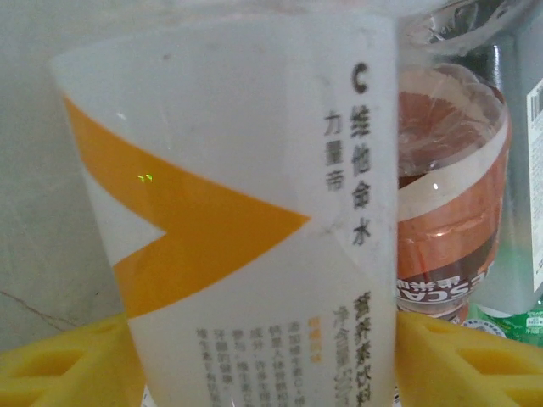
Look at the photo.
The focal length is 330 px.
Operator: Please report the distance between the lens and point (x=115, y=338). Use m. Leave out the unit.
Robot: 0.074
Operator: depth from camera for point (x=29, y=17)
Use m. Leave out the unit.
Robot: 0.075
Operator: Estimate the camera's range to point (x=75, y=26). Use m. Leave out the unit.
Robot: 0.081
Operator: Say the depth of point (x=23, y=57). Use m. Leave out the unit.
Robot: 0.076
Operator: Give me the range from the camera to point (x=147, y=281). Use m. Leave out the unit.
Robot: 0.063
Operator: depth of point (x=132, y=198)
Use m. Leave out the unit.
Robot: 0.058
